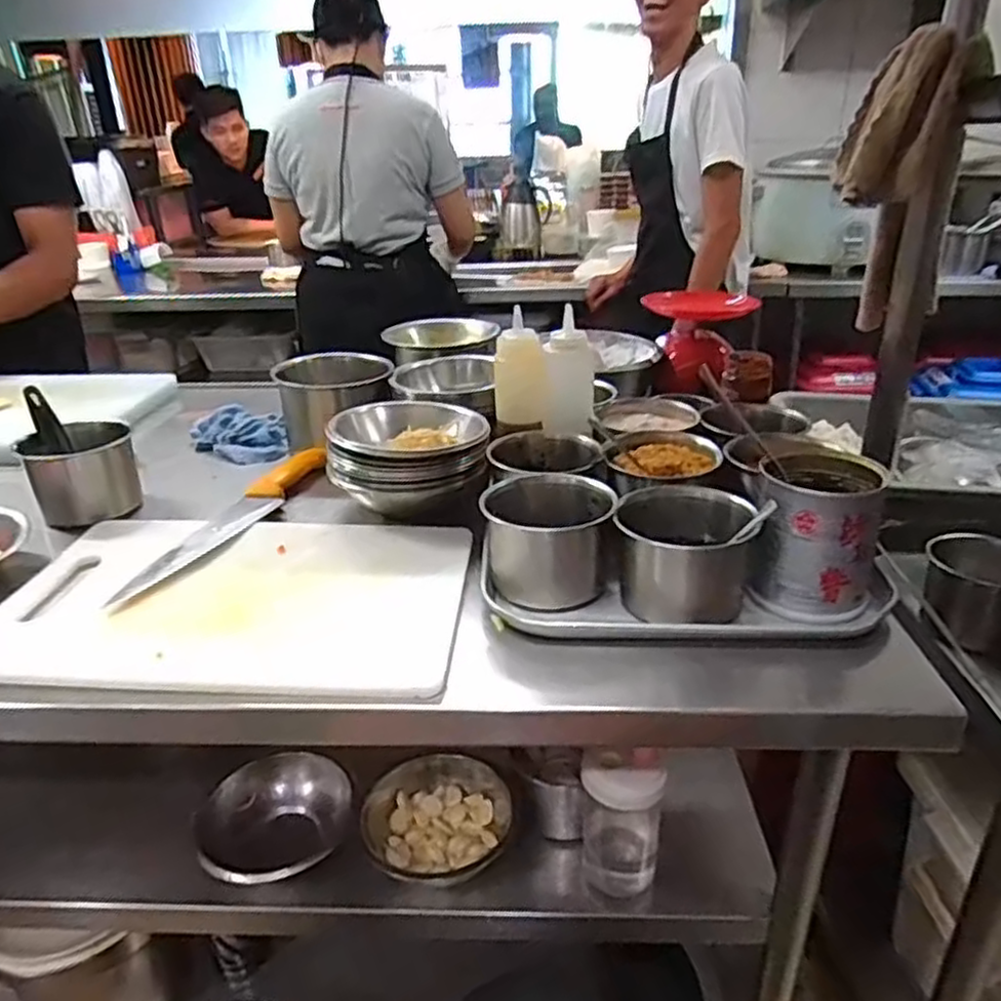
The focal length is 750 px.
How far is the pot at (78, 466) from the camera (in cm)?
84.0
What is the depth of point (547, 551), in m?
0.623
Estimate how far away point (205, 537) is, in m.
0.769
